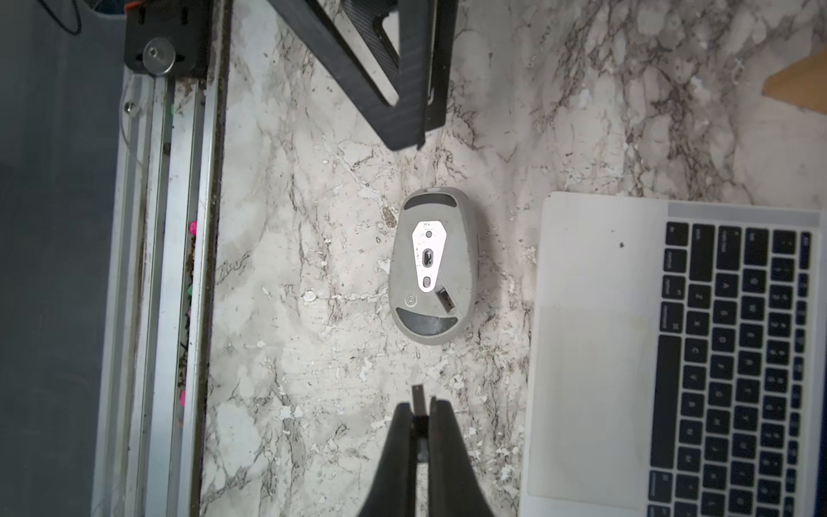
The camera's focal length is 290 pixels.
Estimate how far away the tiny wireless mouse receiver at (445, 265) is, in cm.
20.6
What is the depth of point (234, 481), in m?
0.251
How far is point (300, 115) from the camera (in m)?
0.253
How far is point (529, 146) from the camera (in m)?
0.236
